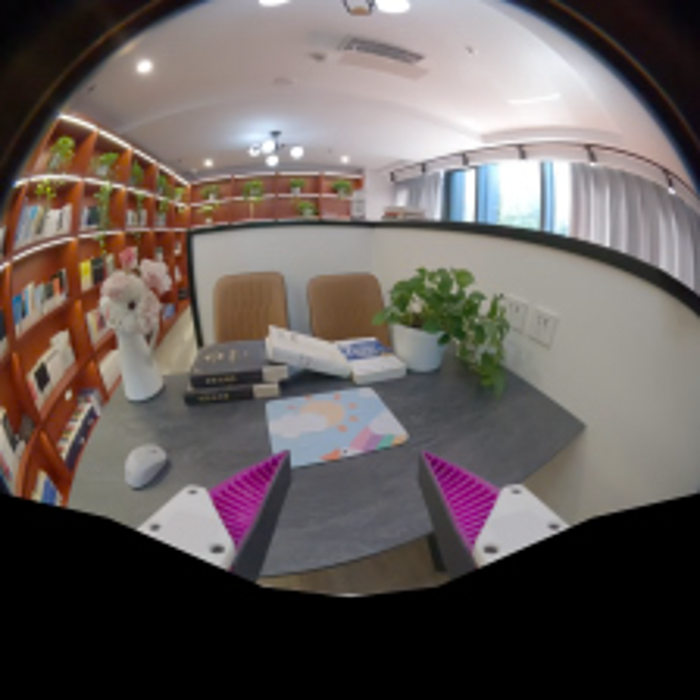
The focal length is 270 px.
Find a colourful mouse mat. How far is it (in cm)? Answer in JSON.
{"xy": [335, 423], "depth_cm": 53.6}
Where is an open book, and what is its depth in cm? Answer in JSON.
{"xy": [335, 354], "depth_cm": 72.7}
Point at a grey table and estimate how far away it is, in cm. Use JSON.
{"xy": [470, 423], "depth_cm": 53.7}
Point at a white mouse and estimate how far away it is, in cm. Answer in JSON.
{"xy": [145, 464], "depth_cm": 33.4}
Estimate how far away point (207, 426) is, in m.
0.50
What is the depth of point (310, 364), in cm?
65.1
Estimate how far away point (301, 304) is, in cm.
164.3
